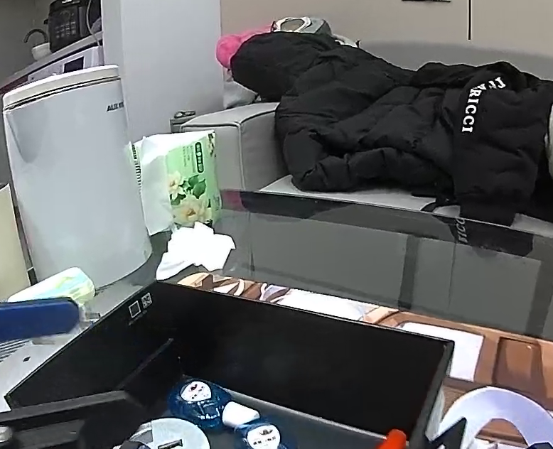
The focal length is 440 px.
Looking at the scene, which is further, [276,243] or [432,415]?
[276,243]

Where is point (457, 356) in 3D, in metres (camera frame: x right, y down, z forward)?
(0.124, 0.088, 0.271)

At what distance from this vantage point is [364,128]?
0.916m

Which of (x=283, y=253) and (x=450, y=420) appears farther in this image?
(x=283, y=253)

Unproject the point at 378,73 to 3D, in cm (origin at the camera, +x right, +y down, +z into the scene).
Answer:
(26.5, -43.1, 114.4)

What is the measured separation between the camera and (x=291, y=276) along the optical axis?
0.413 meters

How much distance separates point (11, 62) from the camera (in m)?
2.460

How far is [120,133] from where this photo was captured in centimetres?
43.5

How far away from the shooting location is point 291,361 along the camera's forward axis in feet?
0.729

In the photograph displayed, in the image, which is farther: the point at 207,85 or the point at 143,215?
the point at 207,85

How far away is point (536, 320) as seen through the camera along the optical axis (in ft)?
1.004

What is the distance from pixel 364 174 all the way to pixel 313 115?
22.5 cm

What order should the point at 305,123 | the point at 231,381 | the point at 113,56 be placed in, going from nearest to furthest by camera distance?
the point at 231,381 → the point at 305,123 → the point at 113,56

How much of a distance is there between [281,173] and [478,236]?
0.666 m

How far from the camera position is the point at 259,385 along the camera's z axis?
0.793 ft

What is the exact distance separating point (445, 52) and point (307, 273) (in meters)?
1.151

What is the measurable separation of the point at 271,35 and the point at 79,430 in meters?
1.261

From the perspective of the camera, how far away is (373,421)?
208 millimetres

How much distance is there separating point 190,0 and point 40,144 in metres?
1.499

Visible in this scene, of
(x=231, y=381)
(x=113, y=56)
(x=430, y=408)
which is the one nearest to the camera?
(x=430, y=408)

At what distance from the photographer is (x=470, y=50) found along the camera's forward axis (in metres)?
1.215

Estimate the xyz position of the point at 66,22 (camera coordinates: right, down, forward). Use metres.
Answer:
(-0.935, -0.939, 1.626)

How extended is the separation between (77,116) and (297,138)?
0.625 m
